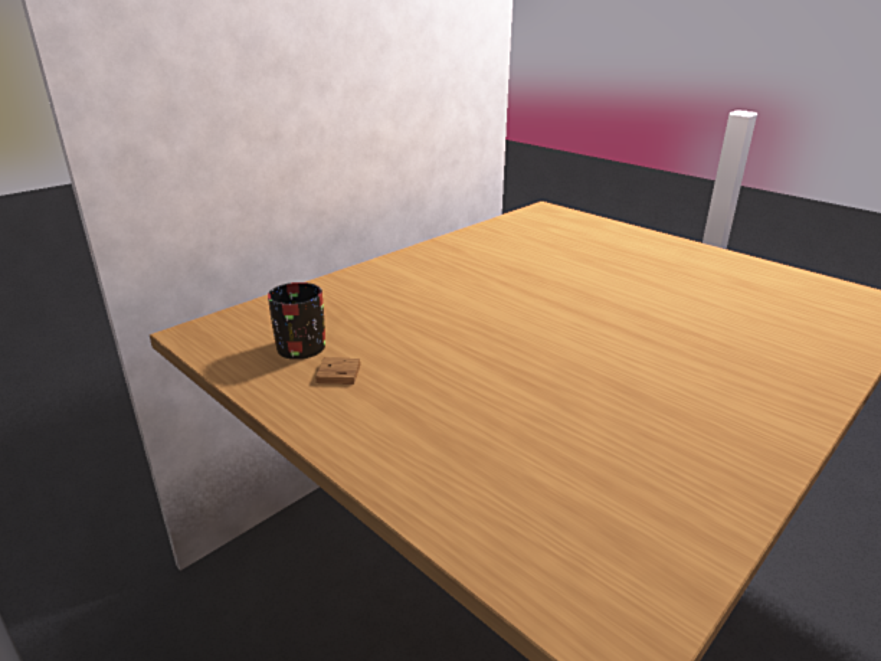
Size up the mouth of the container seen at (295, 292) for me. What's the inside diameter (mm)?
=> 82 millimetres
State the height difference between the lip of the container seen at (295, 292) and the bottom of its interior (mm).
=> 100 millimetres
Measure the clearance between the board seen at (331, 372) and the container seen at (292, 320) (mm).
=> 32 millimetres
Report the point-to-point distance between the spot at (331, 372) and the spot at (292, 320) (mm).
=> 109 millimetres
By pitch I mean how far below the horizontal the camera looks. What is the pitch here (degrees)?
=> 28 deg
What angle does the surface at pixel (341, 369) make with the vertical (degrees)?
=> 89 deg
